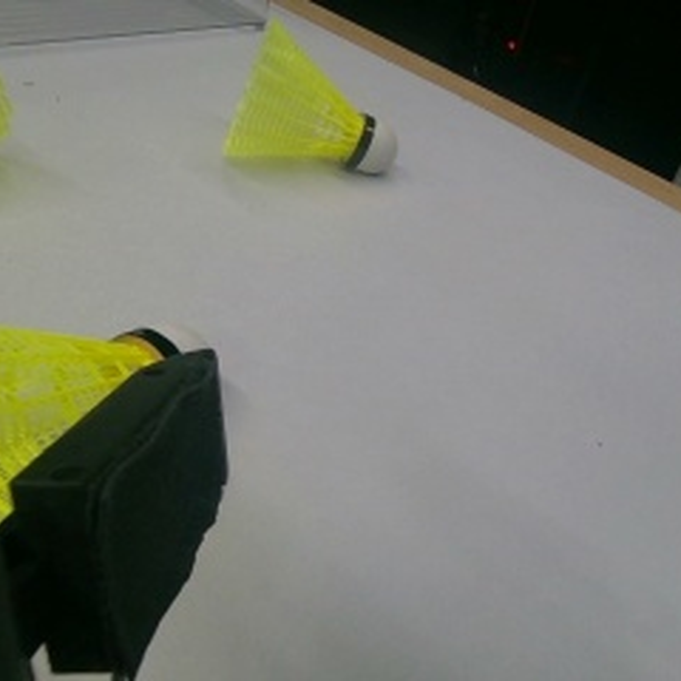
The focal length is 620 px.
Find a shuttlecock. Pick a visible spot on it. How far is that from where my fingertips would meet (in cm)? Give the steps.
Where the fingertips would meet: at (461, 376), depth ≈ 11.2 cm
Shuttlecock: at (299, 120), depth ≈ 28.9 cm
Forward = object depth - fingertip depth = 28.9 - 11.2 = 17.7 cm
Right of the fingertips ≈ -6.2 cm
Down from the fingertips ≈ -11.0 cm
Straight-line distance = sqrt(forward^2 + right^2 + down^2) = sqrt(17.7^2 + (-6.2)^2 + (-11.0)^2) = 21.7 cm
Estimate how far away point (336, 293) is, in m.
0.242
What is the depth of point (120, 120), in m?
0.300
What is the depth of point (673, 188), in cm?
46.5
